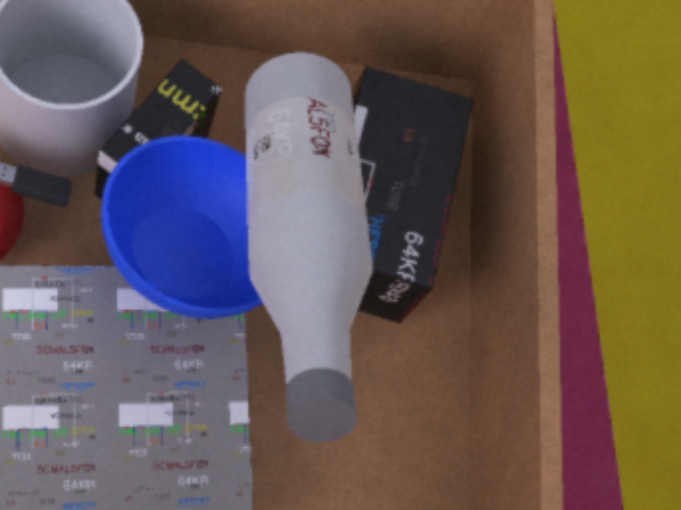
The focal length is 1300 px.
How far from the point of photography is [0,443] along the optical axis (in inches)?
26.01

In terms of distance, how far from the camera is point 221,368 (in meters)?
0.712

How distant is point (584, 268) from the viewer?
0.847 metres

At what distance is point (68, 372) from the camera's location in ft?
2.231

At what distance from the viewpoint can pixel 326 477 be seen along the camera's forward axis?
763 millimetres

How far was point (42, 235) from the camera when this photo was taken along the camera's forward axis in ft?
2.533

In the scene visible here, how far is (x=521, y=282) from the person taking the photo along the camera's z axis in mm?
730

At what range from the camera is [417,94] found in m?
0.776
